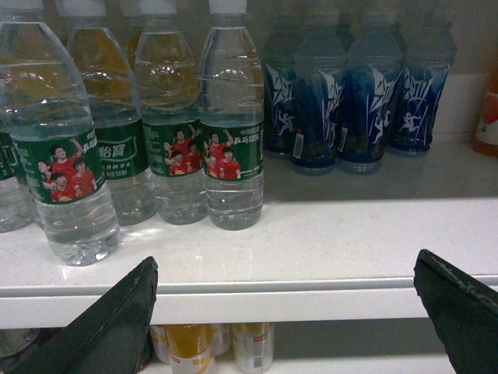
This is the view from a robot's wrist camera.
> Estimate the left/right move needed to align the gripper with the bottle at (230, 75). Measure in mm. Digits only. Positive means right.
-34
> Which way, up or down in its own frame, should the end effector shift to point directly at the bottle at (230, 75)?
up
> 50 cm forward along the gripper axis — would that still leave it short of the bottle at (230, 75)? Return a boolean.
False
